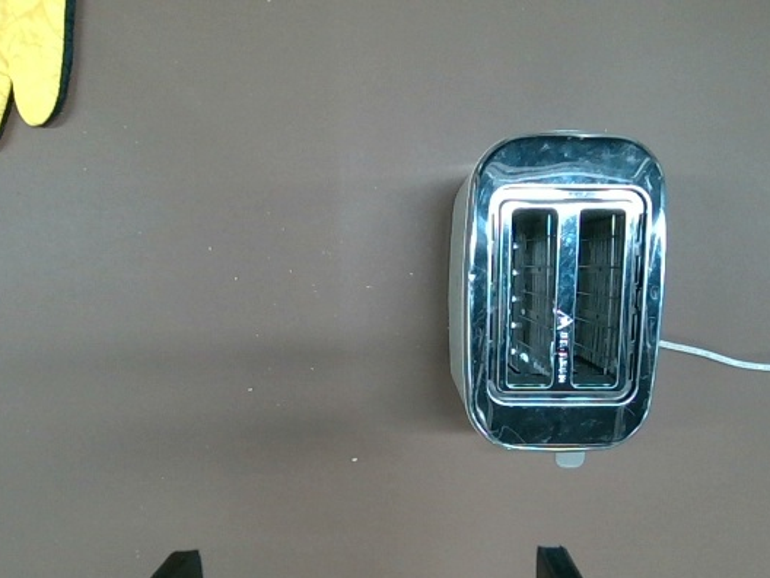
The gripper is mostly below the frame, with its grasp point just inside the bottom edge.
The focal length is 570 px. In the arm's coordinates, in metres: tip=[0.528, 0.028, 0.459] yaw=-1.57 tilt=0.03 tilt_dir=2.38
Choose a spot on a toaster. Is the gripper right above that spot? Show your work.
Toaster: at (562, 292)
Spot straight below the gripper: (403, 348)
Gap right in the image ≈ 0.127 m
Gap up in the image ≈ 0.065 m
Image right, in the arm's axes = (cos(yaw), sin(yaw)) = (cos(-1.57), sin(-1.57)) = (0.001, -1.000)
Image up, in the arm's axes = (-sin(yaw), cos(yaw)) = (1.000, 0.001)
Move = gap right * image right + gap up * image up = 0.127 * (0.001, -1.000) + 0.065 * (1.000, 0.001) = (0.065, -0.127) m
New position = tip + move = (0.528, 0.028) + (0.065, -0.127) = (0.593, -0.099) m
Length of the move = sqrt(0.065^2 + (-0.127)^2) = 0.143 m
Lined up (within 0.02 m)? 0.143 >= 0.02, so no
